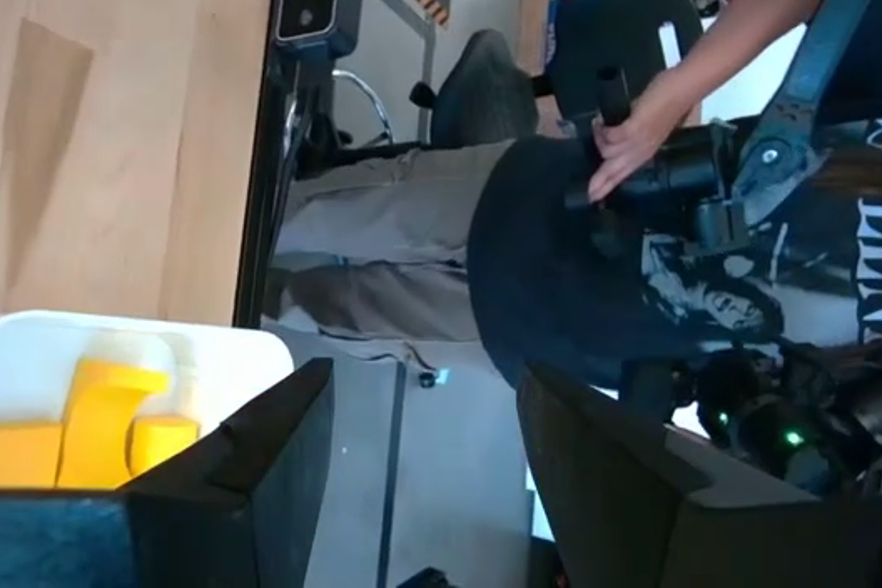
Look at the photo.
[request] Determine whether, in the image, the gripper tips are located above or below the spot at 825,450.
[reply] above
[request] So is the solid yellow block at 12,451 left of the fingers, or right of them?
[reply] left
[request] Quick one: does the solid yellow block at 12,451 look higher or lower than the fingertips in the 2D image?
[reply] lower
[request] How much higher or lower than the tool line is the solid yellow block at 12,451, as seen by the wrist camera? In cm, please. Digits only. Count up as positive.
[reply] -8.6
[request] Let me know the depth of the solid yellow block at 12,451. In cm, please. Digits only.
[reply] 22.7
